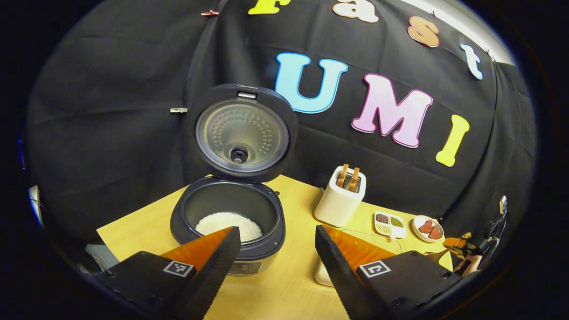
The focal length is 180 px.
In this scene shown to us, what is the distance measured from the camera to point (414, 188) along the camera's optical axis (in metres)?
0.683

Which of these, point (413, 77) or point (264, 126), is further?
point (413, 77)

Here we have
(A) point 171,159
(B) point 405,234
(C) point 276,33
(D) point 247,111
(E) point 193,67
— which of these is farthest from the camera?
(A) point 171,159

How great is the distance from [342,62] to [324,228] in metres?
0.764

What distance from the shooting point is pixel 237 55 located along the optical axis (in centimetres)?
71.2

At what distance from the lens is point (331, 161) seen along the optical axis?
0.772 meters

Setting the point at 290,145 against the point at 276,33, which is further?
the point at 276,33

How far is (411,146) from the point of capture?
2.092ft

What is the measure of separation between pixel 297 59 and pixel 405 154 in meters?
0.708

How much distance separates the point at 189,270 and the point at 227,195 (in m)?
0.367

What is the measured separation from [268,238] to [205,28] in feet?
3.873

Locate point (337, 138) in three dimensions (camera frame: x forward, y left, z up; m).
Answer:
(0.735, -0.234, 0.108)

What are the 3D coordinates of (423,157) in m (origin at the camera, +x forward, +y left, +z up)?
(0.629, -0.673, 0.000)

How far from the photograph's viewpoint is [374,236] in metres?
0.514

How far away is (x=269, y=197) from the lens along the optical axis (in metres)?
0.396

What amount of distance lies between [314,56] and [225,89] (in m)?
0.587

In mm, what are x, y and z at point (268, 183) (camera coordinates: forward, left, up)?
(737, 68, -116)

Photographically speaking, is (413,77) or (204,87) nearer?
(413,77)

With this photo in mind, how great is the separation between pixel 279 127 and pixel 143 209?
0.504 meters

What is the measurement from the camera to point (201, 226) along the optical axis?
360mm

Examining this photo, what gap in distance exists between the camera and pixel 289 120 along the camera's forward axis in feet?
1.053

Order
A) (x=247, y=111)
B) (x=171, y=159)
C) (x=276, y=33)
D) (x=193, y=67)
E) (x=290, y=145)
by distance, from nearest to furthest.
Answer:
(x=247, y=111) → (x=290, y=145) → (x=276, y=33) → (x=193, y=67) → (x=171, y=159)

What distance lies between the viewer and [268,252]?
0.260 metres
